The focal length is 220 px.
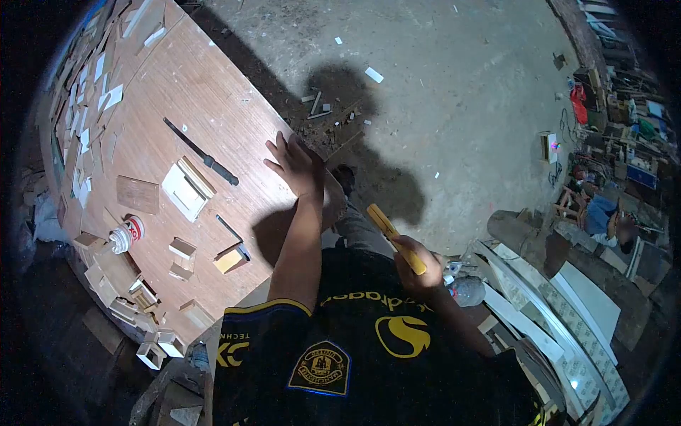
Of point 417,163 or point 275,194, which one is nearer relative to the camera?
point 275,194

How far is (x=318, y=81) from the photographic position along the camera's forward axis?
1084 mm

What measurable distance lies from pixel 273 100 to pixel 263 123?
0.82 m

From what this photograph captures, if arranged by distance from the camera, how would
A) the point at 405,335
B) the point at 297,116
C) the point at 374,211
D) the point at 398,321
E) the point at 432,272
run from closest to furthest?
the point at 405,335 < the point at 398,321 < the point at 432,272 < the point at 374,211 < the point at 297,116

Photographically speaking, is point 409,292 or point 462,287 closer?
point 409,292

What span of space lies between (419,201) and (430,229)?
25.4cm

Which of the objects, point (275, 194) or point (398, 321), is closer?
point (398, 321)

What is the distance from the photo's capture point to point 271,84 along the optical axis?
3.532ft

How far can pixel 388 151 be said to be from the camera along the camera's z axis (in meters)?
1.29

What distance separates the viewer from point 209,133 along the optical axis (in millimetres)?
454

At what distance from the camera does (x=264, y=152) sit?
1.614 feet

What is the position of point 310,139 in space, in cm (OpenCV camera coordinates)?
(-17.4, -42.0, 120.5)

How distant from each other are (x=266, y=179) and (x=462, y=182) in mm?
1431

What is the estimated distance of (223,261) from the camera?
549mm

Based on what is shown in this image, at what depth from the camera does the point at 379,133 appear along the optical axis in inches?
49.37

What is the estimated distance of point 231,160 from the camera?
0.49 meters

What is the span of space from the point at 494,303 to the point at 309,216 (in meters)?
2.09

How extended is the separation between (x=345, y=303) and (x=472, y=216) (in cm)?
165.2

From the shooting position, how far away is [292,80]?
1.08 m

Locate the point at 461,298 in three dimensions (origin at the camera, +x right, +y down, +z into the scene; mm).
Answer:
(978, 690, 1481)

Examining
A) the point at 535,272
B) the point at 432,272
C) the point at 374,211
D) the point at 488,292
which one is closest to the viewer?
the point at 432,272

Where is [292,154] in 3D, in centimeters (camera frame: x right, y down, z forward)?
(-10.5, -12.8, 45.9)

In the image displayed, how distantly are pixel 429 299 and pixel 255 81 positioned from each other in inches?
53.48
